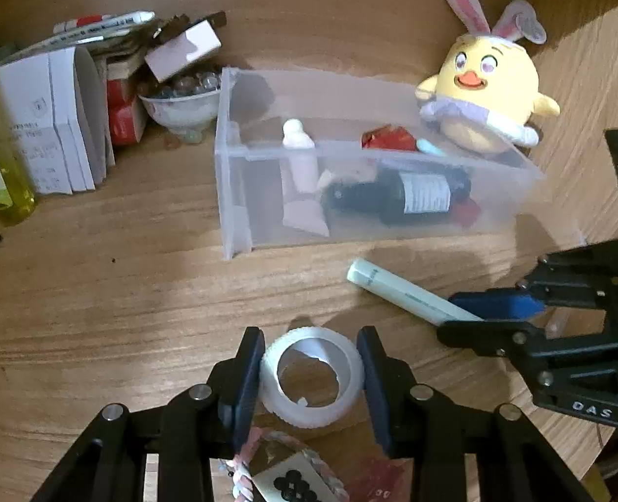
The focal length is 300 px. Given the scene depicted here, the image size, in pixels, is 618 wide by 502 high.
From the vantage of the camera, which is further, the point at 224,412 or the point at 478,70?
the point at 478,70

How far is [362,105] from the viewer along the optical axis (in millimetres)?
287

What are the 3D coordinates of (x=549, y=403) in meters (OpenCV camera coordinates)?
(0.106, 0.066, 0.087)

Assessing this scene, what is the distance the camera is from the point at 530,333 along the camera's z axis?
4.52 inches

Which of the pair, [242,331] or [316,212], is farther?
[316,212]

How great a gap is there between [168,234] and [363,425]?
172 mm

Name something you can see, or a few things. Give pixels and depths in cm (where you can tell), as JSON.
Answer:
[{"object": "mahjong tile", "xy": [297, 494], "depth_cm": 9.0}, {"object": "dark bottle", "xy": [410, 192], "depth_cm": 18.4}, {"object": "small white bottle", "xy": [299, 159], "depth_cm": 14.5}, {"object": "clear plastic bin", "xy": [233, 187]}, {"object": "red wrapper", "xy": [386, 137], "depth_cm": 27.2}, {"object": "yellow chick plush", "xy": [483, 89], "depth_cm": 28.7}]

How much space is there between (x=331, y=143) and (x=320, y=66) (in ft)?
0.447

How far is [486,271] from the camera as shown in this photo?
213 mm

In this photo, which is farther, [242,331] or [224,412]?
[242,331]

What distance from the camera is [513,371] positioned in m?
0.154

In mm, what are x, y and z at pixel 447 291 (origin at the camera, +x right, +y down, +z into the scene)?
(96, 28, 193)

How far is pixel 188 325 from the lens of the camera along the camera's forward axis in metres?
0.153

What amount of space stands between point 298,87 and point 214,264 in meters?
0.187

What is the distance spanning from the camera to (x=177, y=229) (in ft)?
0.654

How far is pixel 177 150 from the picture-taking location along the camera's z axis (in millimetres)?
269

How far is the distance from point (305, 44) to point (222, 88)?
204 millimetres

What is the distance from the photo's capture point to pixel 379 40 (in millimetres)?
335
